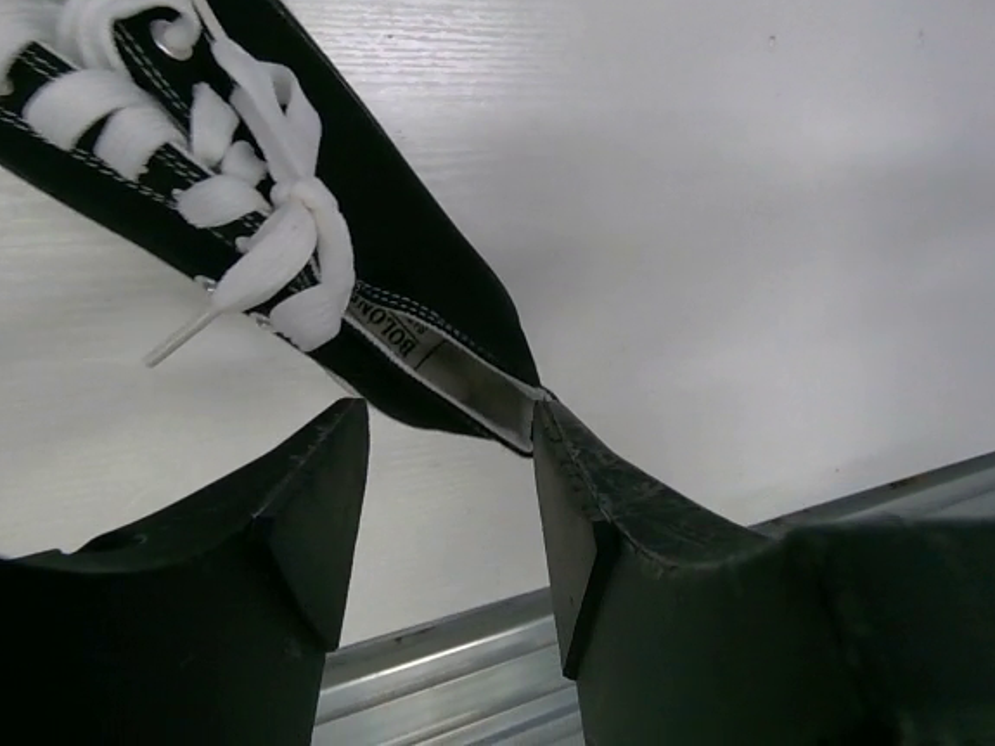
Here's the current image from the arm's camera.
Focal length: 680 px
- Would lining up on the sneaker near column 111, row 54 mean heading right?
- no
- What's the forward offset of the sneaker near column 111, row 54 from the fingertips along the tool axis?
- roughly 53mm
